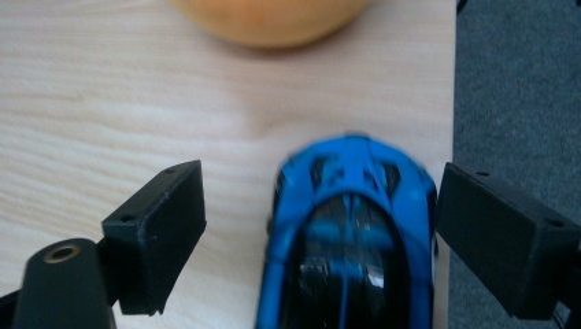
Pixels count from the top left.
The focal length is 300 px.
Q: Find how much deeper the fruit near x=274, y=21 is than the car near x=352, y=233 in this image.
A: approximately 2.4 cm
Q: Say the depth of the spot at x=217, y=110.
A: approximately 17.7 cm
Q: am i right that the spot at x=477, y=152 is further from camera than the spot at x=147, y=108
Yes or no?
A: yes
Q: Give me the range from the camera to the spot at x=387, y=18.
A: approximately 18.4 cm
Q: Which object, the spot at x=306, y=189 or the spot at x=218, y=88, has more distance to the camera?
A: the spot at x=218, y=88
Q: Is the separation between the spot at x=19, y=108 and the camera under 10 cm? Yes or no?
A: no
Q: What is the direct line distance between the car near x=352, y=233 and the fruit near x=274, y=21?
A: approximately 10.0 cm
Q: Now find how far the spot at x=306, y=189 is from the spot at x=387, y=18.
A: approximately 12.8 cm
